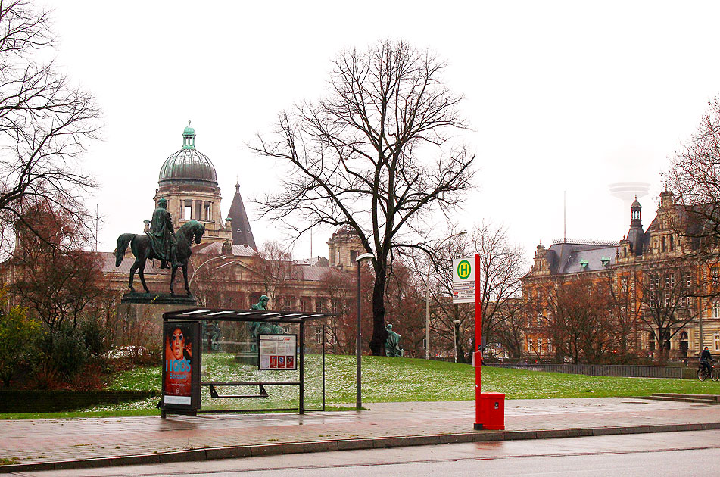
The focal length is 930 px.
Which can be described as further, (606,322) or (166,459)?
(606,322)

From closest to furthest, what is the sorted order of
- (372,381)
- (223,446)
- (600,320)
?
(223,446) → (372,381) → (600,320)

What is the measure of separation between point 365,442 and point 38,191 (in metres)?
24.8

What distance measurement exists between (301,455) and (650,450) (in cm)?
621

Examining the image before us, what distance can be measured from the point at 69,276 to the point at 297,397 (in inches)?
1426

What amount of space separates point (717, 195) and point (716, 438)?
2504 cm

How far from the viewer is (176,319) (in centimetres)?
2317

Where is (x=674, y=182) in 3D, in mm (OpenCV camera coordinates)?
(14586, -2577, 43188)

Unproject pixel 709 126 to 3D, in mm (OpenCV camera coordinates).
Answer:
(15954, -5139, 42625)

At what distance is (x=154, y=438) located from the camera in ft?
54.4

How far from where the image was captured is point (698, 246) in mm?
51125

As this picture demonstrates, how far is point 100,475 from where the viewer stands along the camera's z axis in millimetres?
12641

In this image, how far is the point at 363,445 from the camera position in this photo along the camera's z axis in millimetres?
16781

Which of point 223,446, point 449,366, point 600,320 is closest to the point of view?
point 223,446

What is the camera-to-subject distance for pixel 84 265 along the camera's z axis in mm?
55281

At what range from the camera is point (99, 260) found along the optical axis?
7062 centimetres

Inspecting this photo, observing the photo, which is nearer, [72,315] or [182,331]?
[182,331]

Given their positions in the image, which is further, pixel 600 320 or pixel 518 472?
pixel 600 320

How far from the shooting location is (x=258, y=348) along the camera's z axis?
22078 mm

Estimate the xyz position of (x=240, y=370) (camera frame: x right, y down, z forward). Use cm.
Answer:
(-283, 313, 2209)

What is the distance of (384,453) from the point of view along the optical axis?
16.0 meters

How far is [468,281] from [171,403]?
7.23 metres

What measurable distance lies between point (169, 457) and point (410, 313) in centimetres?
6365
